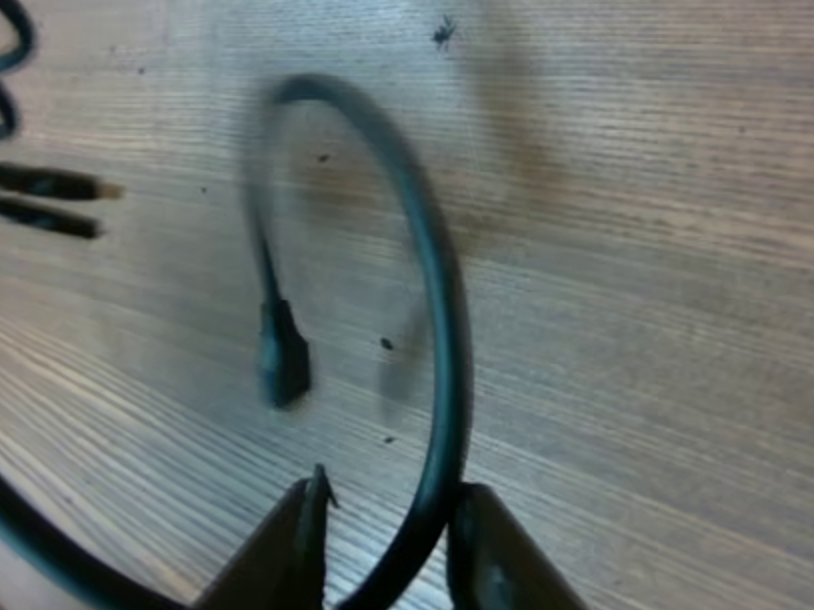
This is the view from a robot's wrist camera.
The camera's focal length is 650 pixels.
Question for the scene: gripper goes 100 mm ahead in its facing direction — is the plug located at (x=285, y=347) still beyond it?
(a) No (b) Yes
(b) Yes
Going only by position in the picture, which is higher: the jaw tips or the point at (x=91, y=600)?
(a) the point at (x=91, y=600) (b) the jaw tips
(b) the jaw tips
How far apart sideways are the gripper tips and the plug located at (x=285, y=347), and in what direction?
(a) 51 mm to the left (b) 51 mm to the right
(a) 51 mm to the left
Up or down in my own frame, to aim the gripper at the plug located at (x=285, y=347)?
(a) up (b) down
(b) down
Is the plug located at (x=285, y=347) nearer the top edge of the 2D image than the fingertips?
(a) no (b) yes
(b) yes
